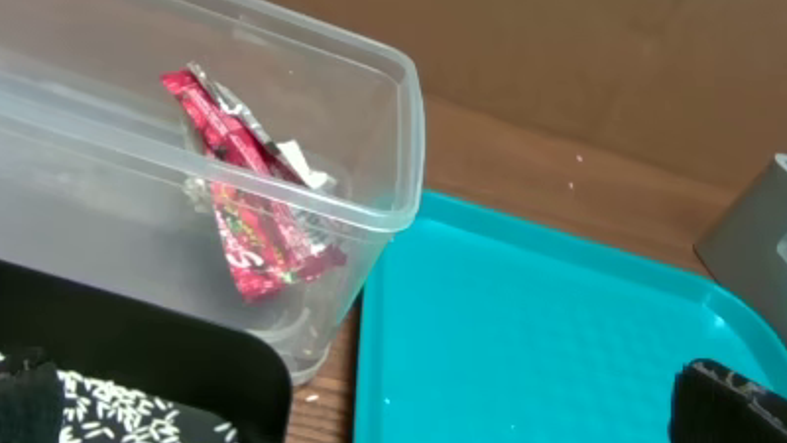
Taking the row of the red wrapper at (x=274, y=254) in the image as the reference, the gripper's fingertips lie below it.
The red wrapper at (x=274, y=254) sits 16.2 centimeters from the gripper's fingertips.
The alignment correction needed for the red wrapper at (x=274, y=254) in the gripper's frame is 3.7 centimeters to the left and 7.3 centimeters down.
